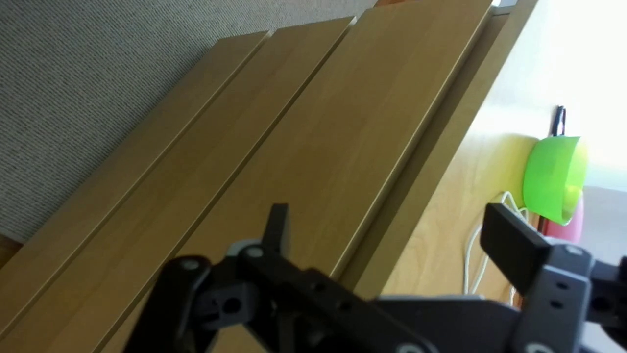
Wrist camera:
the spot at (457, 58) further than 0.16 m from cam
Yes.
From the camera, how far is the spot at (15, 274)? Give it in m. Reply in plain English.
Looking through the camera, the spot at (15, 274) is about 0.611 m away.
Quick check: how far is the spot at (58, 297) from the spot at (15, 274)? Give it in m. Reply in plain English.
The distance separating the spot at (58, 297) and the spot at (15, 274) is roughly 0.196 m.
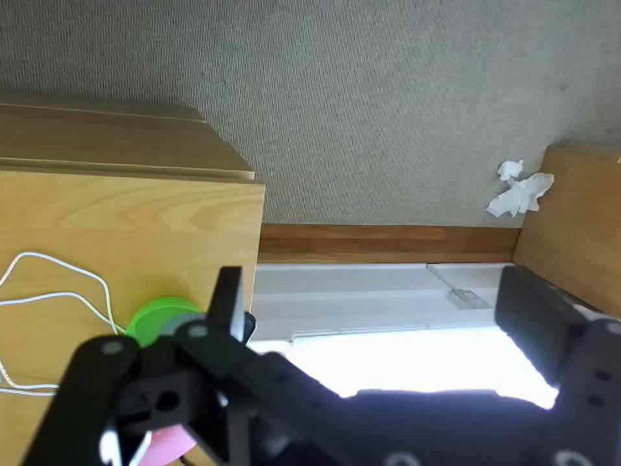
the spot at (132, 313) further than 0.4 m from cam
Yes.
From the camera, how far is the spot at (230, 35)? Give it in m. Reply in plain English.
Looking through the camera, the spot at (230, 35) is about 1.227 m away.
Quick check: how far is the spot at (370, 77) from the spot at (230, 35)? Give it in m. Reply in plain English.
The distance separating the spot at (370, 77) and the spot at (230, 35) is roughly 0.426 m.
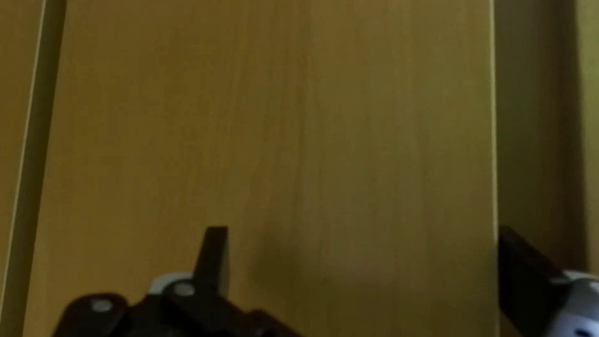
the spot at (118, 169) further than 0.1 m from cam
Yes.
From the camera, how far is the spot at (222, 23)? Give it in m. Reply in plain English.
Looking through the camera, the spot at (222, 23) is about 0.202 m away.
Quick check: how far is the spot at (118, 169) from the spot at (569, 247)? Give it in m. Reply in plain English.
The distance separating the spot at (118, 169) and the spot at (569, 247) is roughly 0.176 m.
